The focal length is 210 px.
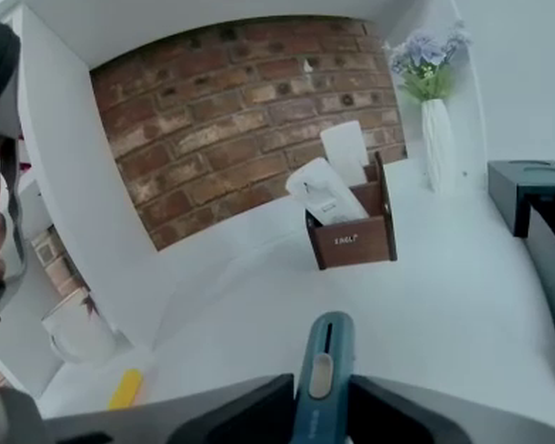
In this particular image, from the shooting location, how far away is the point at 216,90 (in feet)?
1.64

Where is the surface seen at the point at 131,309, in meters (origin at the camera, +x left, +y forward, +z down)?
(0.194, 0.246, 0.102)

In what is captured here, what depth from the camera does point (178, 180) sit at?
509 mm

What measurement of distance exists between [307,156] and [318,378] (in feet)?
1.81

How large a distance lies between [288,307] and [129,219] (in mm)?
335

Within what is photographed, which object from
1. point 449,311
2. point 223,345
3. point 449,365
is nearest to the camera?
point 449,365

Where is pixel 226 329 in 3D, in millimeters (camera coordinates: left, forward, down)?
(63, 227, 120)

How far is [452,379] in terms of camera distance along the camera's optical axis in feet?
0.26

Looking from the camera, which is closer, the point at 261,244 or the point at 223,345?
the point at 223,345

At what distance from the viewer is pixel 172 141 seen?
0.49 m

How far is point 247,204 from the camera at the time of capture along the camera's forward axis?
554mm

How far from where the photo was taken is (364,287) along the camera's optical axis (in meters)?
0.21

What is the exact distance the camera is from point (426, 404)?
0.149 feet

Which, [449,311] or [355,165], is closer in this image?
[449,311]

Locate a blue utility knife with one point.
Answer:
(320, 413)

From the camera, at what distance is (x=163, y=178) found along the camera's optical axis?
50.1 cm

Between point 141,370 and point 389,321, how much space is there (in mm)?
286

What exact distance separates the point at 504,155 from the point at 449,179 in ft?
0.65
